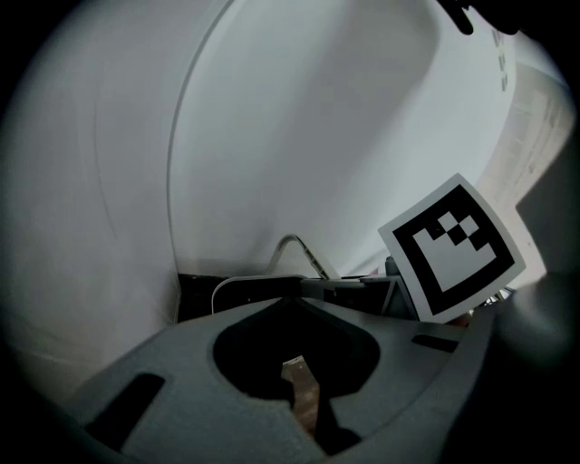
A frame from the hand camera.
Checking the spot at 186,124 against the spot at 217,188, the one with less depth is the spot at 186,124.
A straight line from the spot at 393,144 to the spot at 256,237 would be 32.4 cm long.
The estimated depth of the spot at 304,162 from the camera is 18.9 cm.
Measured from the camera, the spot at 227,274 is 32.4 cm away.
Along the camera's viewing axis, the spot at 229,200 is 19.8 cm out.
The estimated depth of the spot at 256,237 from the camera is 26.6 cm.
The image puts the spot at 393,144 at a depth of 19.3 cm.
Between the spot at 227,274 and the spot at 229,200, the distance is 21.3 cm.
